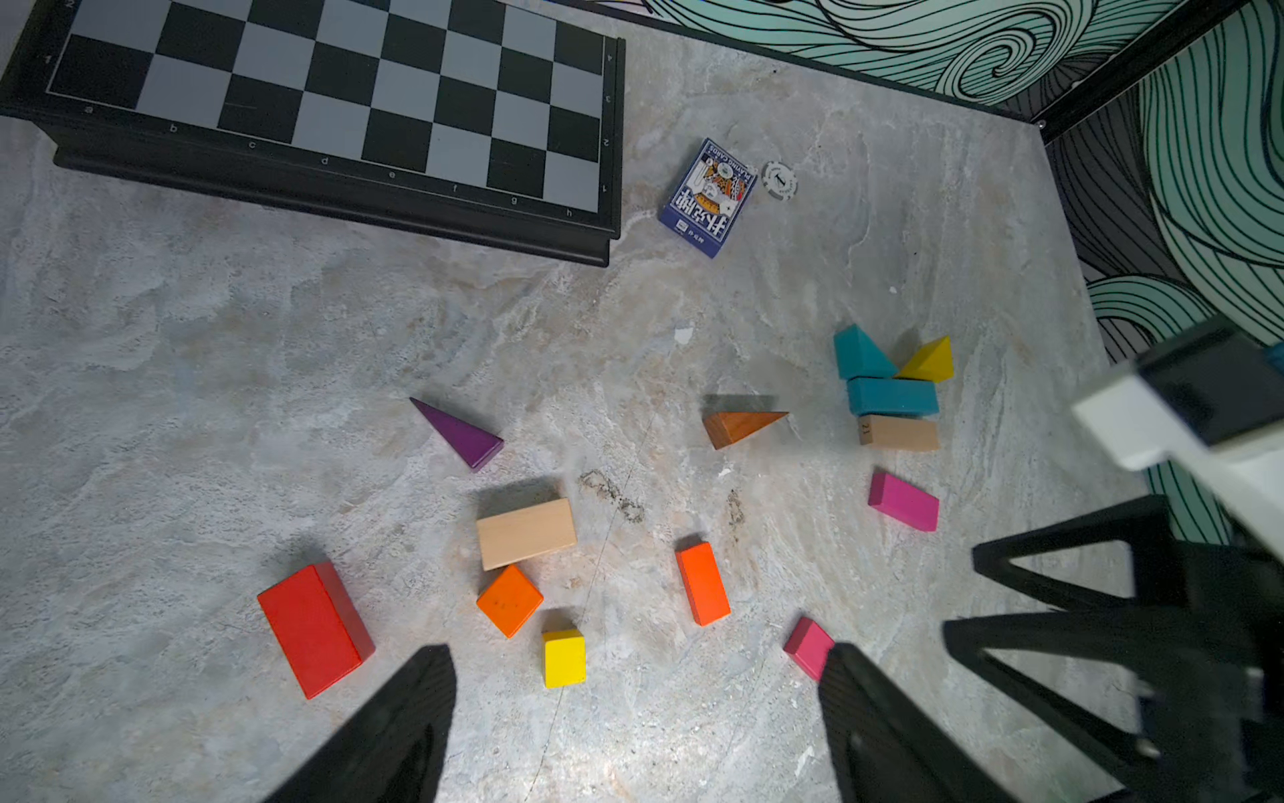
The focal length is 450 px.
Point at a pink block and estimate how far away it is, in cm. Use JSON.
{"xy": [911, 506], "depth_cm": 39.1}
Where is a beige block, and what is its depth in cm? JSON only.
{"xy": [523, 533], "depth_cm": 28.0}
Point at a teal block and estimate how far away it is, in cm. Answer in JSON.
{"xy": [889, 397], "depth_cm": 40.8}
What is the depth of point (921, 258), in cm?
47.8
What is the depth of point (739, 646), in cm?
33.3
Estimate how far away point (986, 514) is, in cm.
42.9
